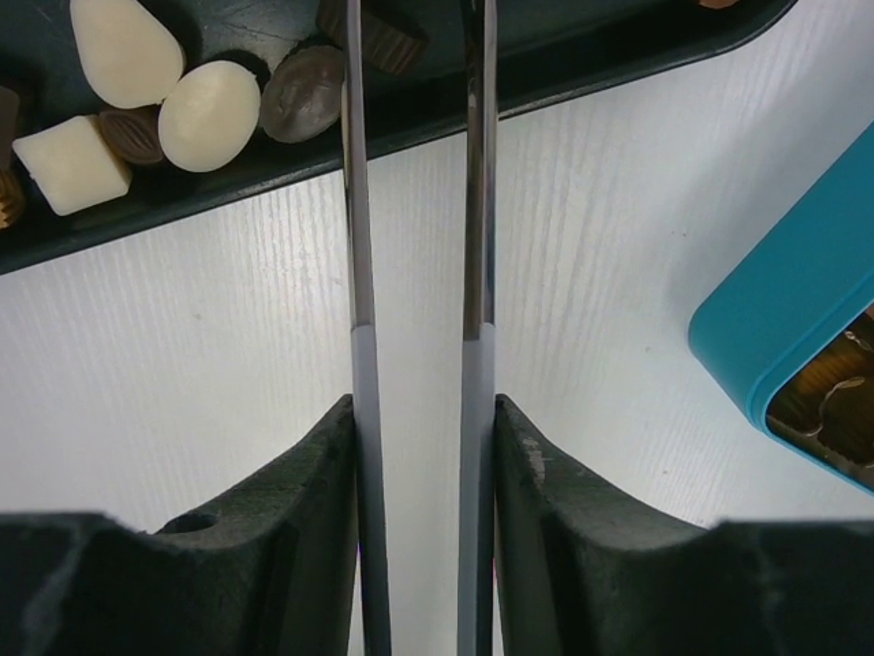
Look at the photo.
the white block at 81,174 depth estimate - 19.5 centimetres.
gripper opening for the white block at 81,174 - 2.7 centimetres.
